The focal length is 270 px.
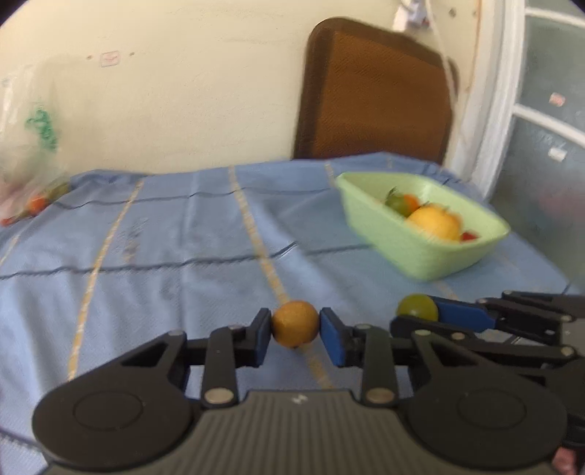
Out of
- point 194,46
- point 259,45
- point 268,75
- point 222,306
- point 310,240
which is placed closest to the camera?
point 222,306

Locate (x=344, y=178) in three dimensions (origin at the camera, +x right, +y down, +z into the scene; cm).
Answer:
(5.3, -8.5, 30.9)

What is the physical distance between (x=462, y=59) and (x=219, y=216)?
2.137 ft

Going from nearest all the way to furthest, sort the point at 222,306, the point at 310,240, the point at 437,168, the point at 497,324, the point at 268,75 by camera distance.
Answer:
the point at 497,324
the point at 222,306
the point at 310,240
the point at 268,75
the point at 437,168

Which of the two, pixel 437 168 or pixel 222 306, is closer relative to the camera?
pixel 222 306

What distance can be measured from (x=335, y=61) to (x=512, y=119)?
42.7 cm

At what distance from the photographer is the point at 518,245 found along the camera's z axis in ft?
1.150

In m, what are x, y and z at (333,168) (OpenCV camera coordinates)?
(0.057, -0.138, 0.439)

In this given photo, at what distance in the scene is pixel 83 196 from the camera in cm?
31.0

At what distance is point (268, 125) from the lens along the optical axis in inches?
16.80

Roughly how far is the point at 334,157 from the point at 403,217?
263mm

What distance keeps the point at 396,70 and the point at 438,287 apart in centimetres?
40.9

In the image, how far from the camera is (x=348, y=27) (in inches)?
12.99

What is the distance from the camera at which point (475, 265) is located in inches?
10.84

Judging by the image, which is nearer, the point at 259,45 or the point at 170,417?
the point at 170,417

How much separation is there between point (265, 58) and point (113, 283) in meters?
0.389

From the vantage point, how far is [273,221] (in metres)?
0.287

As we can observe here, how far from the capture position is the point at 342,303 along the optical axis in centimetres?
19.8

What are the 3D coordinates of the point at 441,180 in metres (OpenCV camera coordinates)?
(0.298, -0.149, 0.503)

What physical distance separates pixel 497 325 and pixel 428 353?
10.1cm

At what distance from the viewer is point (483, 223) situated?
0.291 metres

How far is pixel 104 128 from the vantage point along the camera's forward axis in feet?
1.062

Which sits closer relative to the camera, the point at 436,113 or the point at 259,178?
the point at 259,178
